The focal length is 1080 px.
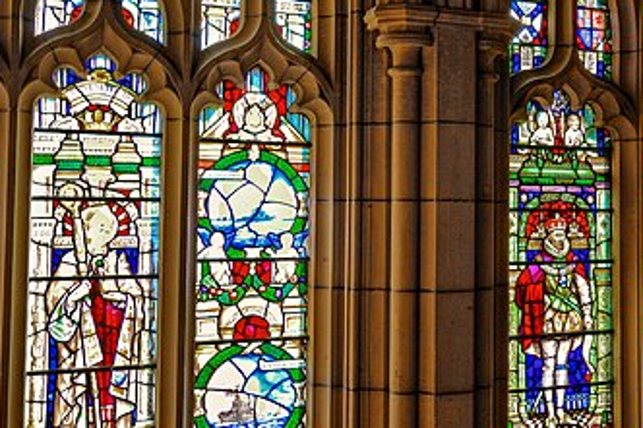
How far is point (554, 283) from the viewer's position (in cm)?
535

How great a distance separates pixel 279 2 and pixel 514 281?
1766 mm

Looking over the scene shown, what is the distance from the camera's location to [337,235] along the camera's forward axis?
190 inches

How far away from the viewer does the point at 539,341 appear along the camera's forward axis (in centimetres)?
530

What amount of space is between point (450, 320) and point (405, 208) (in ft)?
1.69

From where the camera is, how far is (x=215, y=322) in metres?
4.74

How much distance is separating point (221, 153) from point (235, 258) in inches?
18.0

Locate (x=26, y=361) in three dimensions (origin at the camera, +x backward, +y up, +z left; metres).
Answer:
(-4.45, -0.58, 1.15)

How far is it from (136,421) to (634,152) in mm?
2763

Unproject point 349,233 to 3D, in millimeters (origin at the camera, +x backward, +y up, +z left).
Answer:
(-4781, -84, -128)

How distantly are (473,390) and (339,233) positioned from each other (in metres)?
0.90

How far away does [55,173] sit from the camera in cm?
452

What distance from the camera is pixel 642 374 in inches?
209

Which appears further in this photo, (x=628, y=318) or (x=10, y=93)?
(x=628, y=318)

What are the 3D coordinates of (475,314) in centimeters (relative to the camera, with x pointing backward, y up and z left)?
(-467, -44, -67)

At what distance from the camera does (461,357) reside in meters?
4.62

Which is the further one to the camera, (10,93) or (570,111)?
(570,111)

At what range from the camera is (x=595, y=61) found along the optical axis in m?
5.48

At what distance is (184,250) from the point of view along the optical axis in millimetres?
4630

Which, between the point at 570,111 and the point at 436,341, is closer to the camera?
the point at 436,341

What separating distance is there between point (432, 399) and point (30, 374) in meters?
1.62
